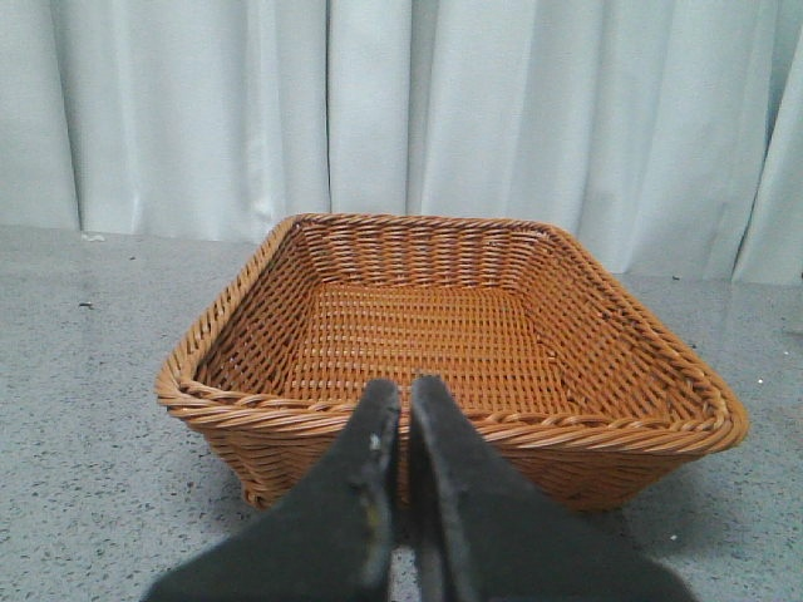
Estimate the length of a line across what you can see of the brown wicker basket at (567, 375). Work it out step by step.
Real size ≈ 24.2 cm
Edges: (168, 359), (703, 363)
Apparent size = sqrt((703 - 168)^2 + (363 - 359)^2) = 535 px
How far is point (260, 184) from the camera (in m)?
0.661
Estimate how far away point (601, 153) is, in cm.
64.9
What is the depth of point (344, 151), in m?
0.634
